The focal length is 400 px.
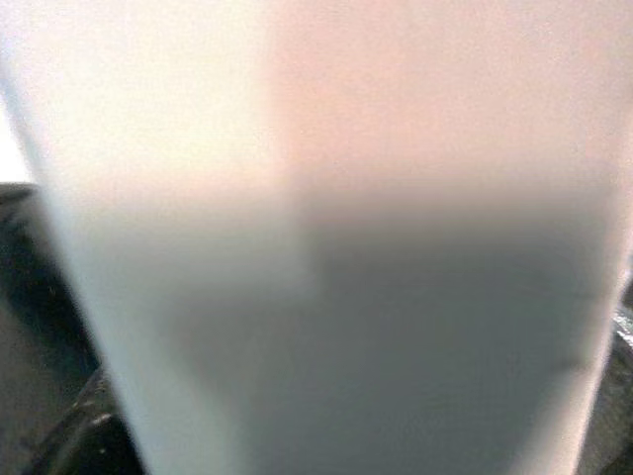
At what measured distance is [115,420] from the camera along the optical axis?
0.058 meters

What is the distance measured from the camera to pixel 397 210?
0.239 feet

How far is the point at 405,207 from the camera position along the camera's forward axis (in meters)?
0.073

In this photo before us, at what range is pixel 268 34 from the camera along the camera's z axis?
78 millimetres
